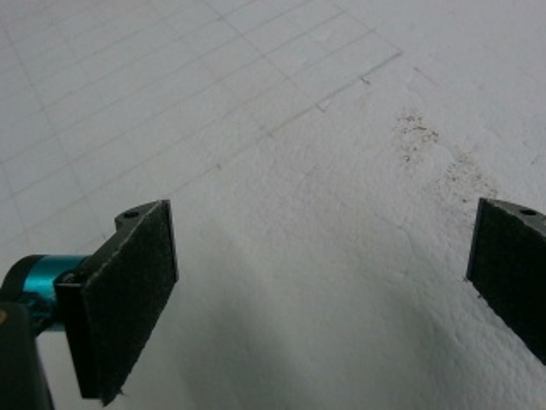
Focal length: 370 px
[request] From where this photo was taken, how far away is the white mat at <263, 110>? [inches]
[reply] 6.1
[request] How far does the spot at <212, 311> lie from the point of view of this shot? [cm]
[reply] 11.5
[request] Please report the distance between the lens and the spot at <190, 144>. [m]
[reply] 0.150
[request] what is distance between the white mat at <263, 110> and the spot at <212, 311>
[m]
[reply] 0.083
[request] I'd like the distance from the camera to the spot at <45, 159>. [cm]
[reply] 15.4
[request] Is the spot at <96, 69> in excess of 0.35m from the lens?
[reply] nope
